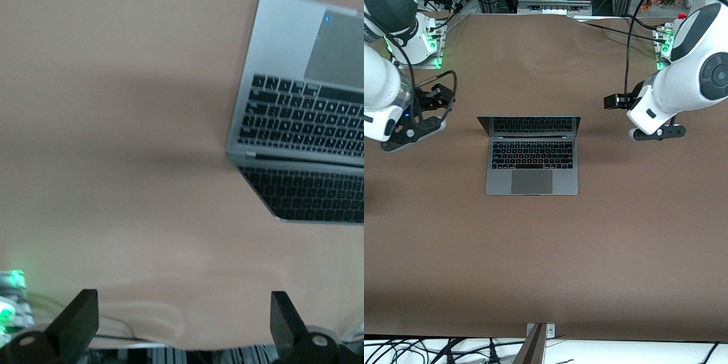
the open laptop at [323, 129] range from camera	43.2 centimetres
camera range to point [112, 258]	53.8 centimetres
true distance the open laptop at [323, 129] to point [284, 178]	12.7 centimetres
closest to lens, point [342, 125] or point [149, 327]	point [342, 125]
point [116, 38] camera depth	35.2 centimetres
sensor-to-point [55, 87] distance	37.7 centimetres
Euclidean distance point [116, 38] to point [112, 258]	36.3 centimetres
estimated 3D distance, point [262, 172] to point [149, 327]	46.9 centimetres
